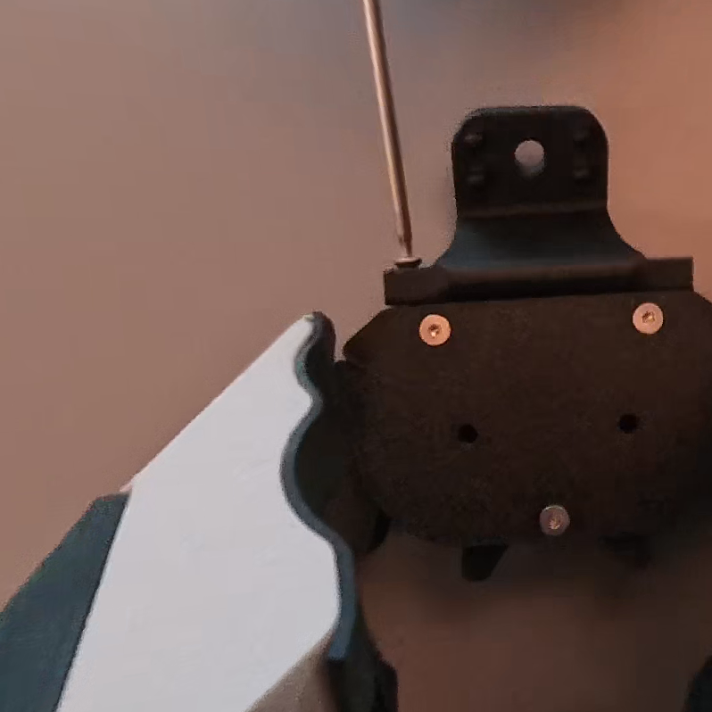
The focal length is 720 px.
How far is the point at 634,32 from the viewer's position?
16.8 centimetres

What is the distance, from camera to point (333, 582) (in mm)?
79

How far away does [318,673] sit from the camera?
70 mm

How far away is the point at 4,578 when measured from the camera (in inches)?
6.99

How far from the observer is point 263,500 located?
9.2 centimetres

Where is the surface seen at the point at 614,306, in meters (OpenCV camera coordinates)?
(0.048, -0.009, 0.125)

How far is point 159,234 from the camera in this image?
0.186 meters

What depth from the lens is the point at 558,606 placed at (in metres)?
0.146

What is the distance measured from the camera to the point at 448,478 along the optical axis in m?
0.129

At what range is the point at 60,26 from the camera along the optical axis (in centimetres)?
20.3
